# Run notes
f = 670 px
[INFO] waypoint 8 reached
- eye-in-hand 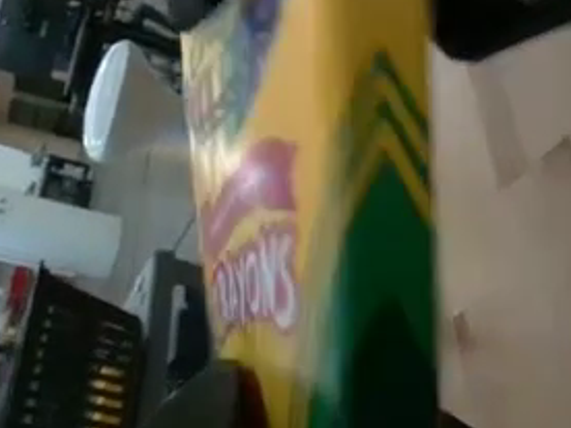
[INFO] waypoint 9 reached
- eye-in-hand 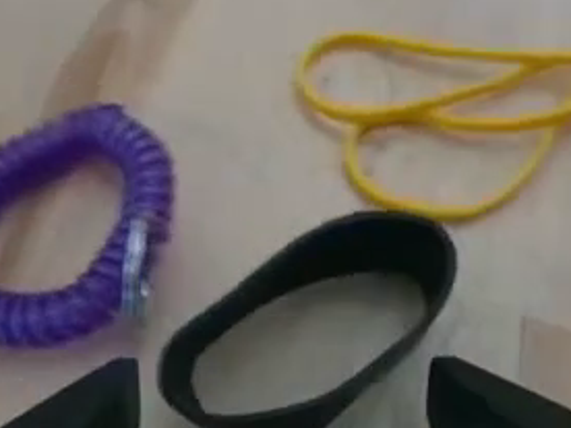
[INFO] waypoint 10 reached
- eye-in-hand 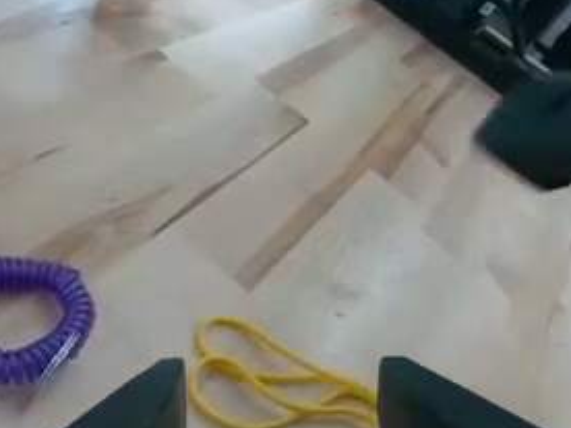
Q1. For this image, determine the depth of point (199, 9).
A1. 44.0 cm

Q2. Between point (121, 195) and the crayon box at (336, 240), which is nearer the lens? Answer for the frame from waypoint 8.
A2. the crayon box at (336, 240)

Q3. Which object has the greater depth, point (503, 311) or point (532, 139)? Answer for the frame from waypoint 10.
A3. point (503, 311)

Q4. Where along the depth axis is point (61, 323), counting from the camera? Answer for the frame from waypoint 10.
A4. 20.1 cm

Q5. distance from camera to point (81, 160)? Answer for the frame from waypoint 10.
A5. 27.7 cm

